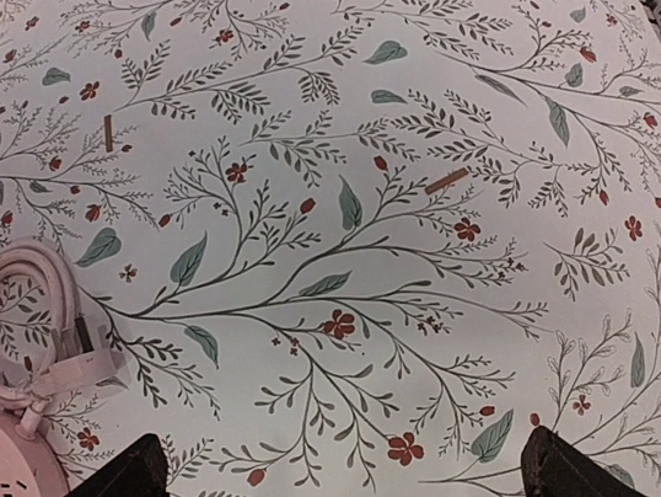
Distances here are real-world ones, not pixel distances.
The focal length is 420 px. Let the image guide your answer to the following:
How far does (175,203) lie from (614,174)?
0.293 m

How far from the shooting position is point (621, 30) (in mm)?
285

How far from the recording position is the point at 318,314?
220mm

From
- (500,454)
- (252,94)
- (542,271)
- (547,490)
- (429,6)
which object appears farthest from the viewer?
(429,6)

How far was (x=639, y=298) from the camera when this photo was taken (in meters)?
0.222

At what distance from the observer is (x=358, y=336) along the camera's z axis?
217 mm

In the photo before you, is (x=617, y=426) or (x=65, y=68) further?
(x=65, y=68)

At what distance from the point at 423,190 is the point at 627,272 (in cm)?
14.9

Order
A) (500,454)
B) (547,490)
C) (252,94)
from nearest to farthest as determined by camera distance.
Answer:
(547,490) → (500,454) → (252,94)

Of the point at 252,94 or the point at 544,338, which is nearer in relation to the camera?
the point at 544,338

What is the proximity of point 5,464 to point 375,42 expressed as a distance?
35.7cm

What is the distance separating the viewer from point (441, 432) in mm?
204

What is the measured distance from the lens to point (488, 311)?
8.68 inches

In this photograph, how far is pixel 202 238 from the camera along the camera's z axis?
0.231m

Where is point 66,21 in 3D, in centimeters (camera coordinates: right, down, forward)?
(-23.3, -19.8, 28.2)

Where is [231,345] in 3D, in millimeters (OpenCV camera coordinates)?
(-53, 51, 215)

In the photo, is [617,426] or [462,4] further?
[462,4]

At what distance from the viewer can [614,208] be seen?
0.238 metres

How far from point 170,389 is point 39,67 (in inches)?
11.04

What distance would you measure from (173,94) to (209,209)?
92 millimetres

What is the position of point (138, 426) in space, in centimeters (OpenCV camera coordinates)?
(-10.7, 9.8, 20.2)

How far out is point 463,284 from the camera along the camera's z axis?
0.737ft

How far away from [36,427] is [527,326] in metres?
0.292
